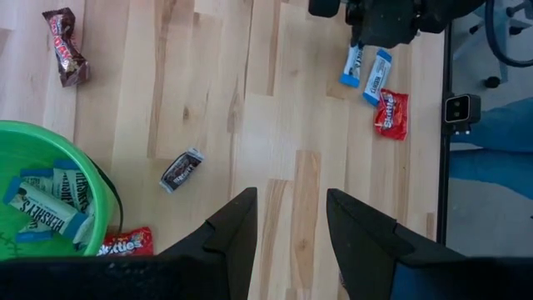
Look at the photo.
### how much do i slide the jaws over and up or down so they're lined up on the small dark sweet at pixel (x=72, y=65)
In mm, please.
left by 261 mm; up by 44 mm

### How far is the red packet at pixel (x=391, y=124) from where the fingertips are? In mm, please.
approximately 399 mm

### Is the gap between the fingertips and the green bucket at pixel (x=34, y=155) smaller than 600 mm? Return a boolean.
true

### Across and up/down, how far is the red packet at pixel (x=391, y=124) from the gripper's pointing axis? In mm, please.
right by 195 mm; down by 54 mm

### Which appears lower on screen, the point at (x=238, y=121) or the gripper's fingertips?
the gripper's fingertips

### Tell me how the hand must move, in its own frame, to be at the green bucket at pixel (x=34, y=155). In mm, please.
left by 279 mm; down by 52 mm; forward by 188 mm

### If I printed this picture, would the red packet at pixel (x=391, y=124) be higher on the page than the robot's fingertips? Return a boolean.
true

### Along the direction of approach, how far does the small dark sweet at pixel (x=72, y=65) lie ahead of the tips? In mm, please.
approximately 260 mm

